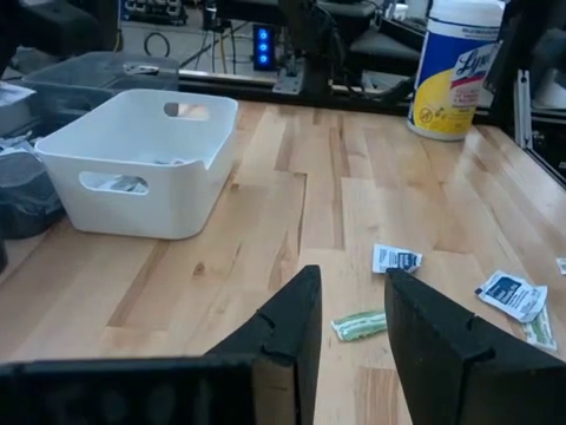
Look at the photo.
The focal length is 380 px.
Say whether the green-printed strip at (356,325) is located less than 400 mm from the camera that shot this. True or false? true
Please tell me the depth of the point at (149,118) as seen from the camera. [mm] about 494 mm
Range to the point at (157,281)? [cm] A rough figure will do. about 32 cm
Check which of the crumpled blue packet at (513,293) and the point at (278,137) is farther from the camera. the point at (278,137)
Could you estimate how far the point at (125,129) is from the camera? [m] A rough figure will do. about 0.47 m
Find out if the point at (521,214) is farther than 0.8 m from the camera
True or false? false
